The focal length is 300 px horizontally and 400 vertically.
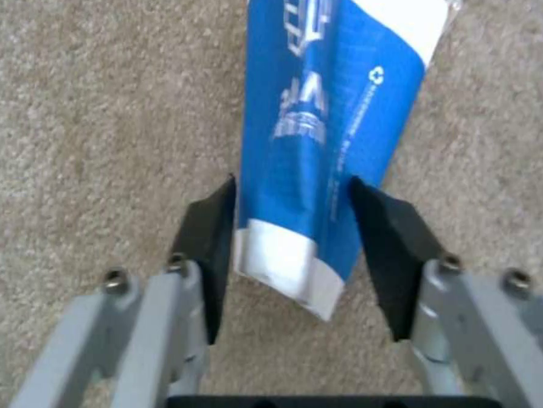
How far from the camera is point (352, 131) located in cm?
12.7

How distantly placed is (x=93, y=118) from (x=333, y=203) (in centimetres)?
12.3

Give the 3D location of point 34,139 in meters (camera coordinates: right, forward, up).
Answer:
(-0.125, 0.153, 0.026)

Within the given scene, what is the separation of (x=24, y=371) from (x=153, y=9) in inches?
6.04

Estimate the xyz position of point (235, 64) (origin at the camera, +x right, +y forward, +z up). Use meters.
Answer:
(-0.017, 0.139, 0.050)

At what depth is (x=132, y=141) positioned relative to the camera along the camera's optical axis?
0.143 metres

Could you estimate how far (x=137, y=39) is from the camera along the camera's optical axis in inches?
5.69

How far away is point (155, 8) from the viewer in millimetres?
143

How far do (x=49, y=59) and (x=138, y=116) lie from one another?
58 millimetres

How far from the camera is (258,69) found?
11.8cm

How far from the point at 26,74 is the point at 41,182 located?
0.148ft

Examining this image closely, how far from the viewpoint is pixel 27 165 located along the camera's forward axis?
15.3 centimetres

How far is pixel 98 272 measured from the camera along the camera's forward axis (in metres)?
0.144

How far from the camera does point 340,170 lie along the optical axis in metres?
0.126

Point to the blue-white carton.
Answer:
(323, 123)
